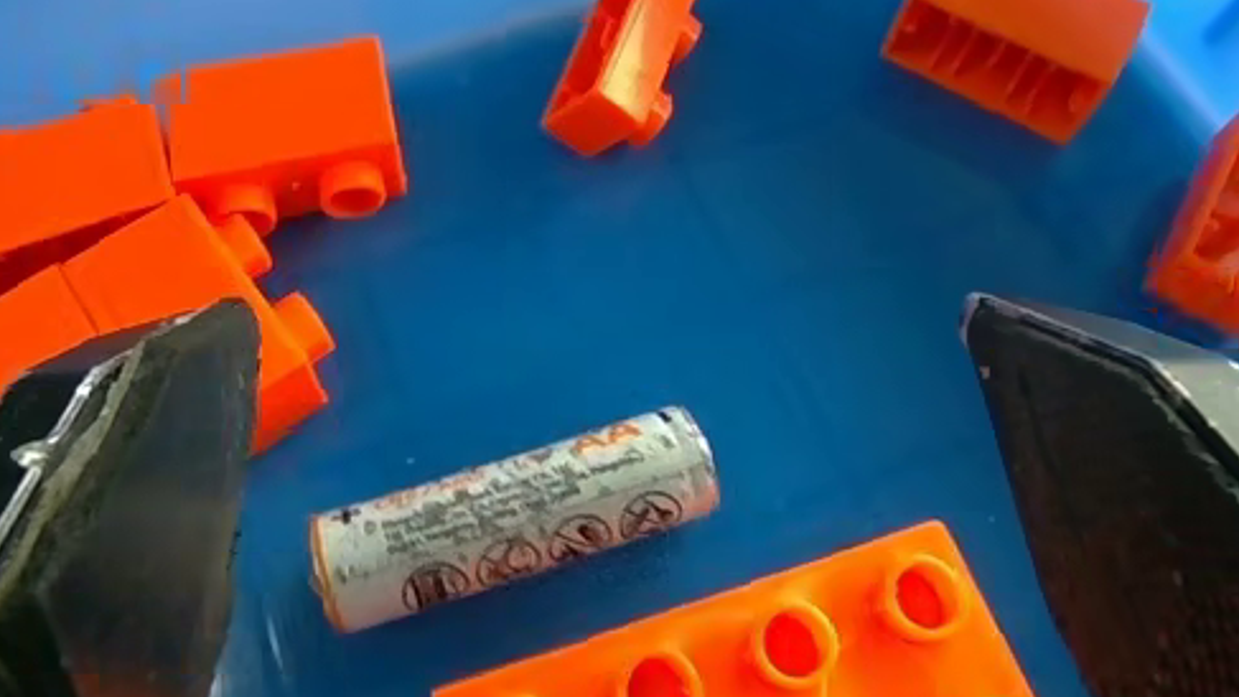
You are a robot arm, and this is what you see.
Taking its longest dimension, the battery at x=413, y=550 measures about 1.9 inches.
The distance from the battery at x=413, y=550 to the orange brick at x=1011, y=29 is 4.4 inches.
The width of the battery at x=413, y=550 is 0.5 inches.
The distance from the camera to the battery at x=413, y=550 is 4.6 inches.
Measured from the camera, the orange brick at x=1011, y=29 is 5.8 inches away.
